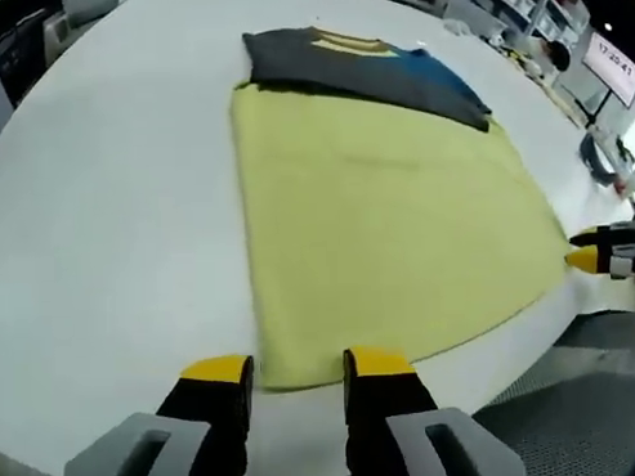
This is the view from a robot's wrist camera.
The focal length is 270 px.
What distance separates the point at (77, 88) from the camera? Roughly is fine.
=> approx. 0.19 metres
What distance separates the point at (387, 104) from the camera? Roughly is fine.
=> approx. 0.25 metres
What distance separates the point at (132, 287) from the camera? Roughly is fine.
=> approx. 0.12 metres
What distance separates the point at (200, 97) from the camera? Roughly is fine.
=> approx. 0.21 metres
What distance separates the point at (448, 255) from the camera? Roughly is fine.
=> approx. 0.18 metres
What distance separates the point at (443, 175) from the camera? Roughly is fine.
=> approx. 0.22 metres
